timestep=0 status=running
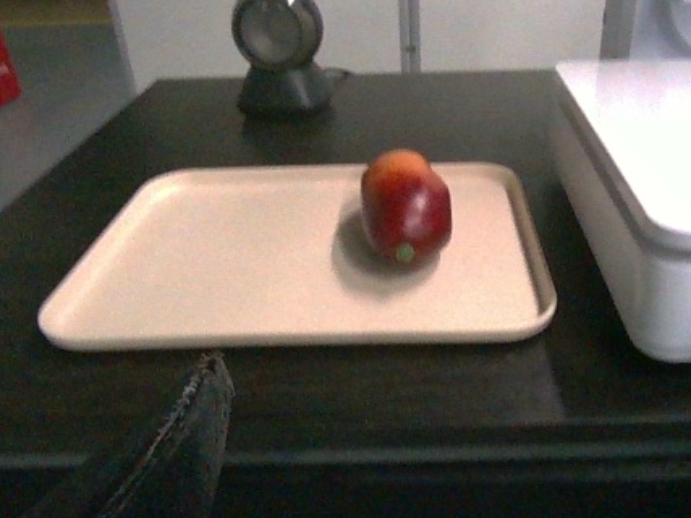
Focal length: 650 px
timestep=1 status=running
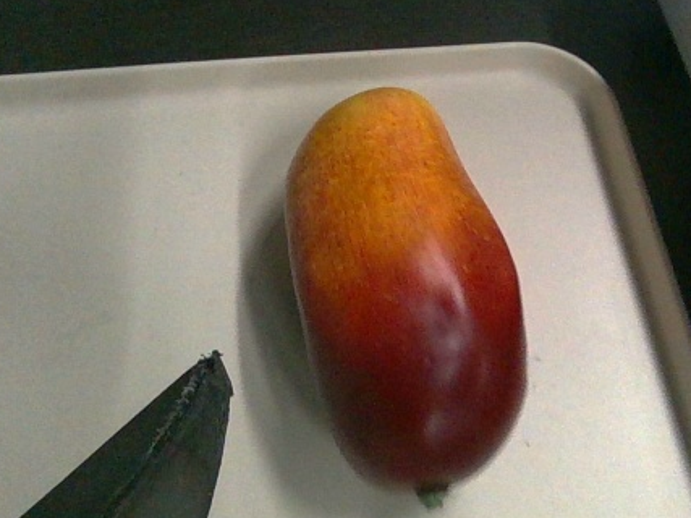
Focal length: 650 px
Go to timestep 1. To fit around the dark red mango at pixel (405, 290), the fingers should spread 0.056m.
